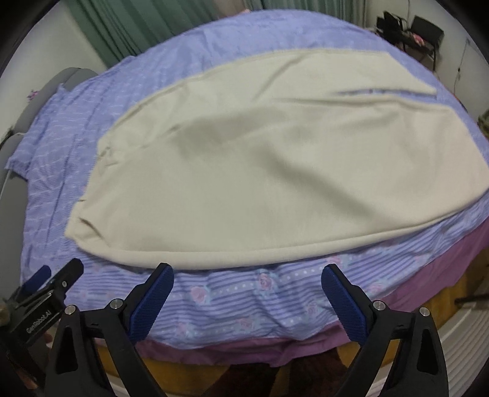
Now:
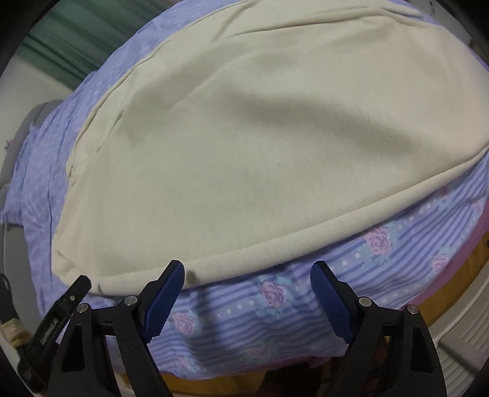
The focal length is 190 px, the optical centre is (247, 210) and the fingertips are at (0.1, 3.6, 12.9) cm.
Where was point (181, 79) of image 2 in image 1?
[235, 124]
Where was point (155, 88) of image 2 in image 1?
[212, 122]
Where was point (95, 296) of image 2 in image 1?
[111, 264]
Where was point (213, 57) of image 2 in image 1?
[262, 116]
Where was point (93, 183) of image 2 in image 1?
[136, 174]
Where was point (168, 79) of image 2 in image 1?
[224, 120]
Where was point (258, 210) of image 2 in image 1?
[267, 230]
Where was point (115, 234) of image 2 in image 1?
[154, 221]
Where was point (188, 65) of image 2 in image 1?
[242, 114]
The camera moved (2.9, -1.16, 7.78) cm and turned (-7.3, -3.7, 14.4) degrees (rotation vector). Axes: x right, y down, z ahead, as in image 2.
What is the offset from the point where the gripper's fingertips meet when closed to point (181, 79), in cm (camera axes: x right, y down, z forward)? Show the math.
Same point in image 1: (235, 124)
Lens distortion: too large to triangulate
Estimated depth ≈ 14.3 cm
Right of the camera ≈ -6.4 cm
Down from the camera ≈ -12.6 cm
From the fingertips = (right, down, depth) - fingertips = (-6.4, -12.6, 14.3) - (0.1, 3.6, 12.9) = (-6.5, -16.2, 1.4) cm
Between the fingers? no
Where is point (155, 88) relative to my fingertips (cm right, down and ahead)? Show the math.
Same point in image 1: (212, 122)
Lens distortion: too large to triangulate
Estimated depth ≈ 15.1 cm
Right of the camera ≈ -9.7 cm
Down from the camera ≈ -12.8 cm
From the fingertips = (right, down, depth) - fingertips = (-9.7, -12.8, 15.1) - (0.1, 3.6, 12.9) = (-9.8, -16.4, 2.2) cm
Between the fingers? no
